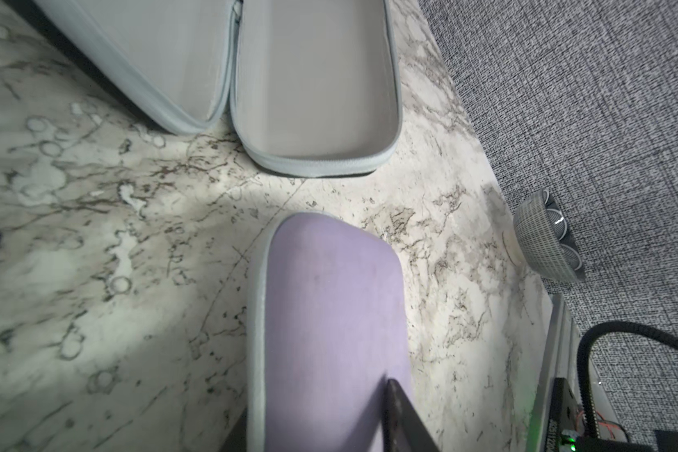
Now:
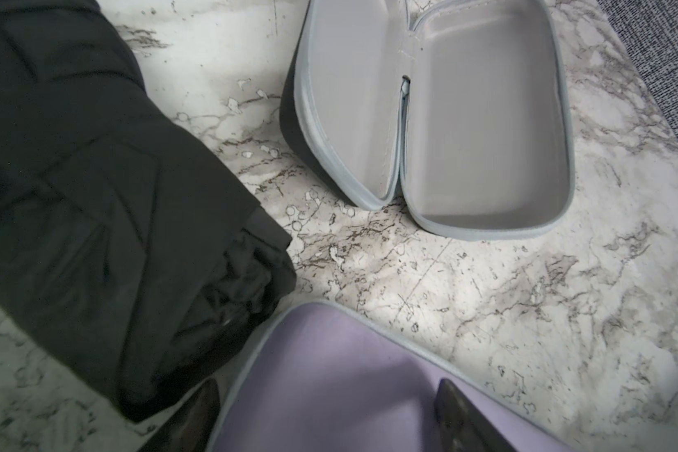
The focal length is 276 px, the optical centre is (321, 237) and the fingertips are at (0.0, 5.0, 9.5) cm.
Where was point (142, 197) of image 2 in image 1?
out of view
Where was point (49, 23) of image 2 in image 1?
out of view
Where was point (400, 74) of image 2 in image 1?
out of view
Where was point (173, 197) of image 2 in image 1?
out of view
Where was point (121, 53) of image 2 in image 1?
out of view
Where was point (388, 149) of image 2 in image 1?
[213, 70]
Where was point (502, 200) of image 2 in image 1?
[343, 140]
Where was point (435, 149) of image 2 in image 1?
[275, 84]
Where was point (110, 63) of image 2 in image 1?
out of view
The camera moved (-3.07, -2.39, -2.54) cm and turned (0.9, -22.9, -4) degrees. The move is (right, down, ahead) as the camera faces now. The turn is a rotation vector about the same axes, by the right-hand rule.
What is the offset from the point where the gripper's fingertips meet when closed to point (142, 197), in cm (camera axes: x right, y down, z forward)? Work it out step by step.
In image 1: out of view, so can't triangulate
Depth ≈ 7.8 cm
Right of the camera = (x - centre x) × depth / focal length = (142 - 321) × 7.8 / 276 = -5.1 cm
Down from the camera = (y - centre y) × depth / focal length = (197 - 237) × 7.8 / 276 = -1.1 cm
Offset = (right, down, depth) - fingertips = (-5.1, -1.1, 7.8) - (0.0, 5.0, 9.5) = (-5.1, -6.1, -1.7) cm
Would closing now pinch that exact spot? no
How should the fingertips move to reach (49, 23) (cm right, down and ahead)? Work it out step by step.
In image 1: out of view, so can't triangulate
Depth ≈ 8.8 cm
Right of the camera ≈ -8.7 cm
Down from the camera ≈ -6.4 cm
Offset = (right, down, depth) - fingertips = (-8.7, -6.4, 8.8) - (0.0, 5.0, 9.5) = (-8.7, -11.4, -0.7) cm
Would closing now pinch that exact spot? no
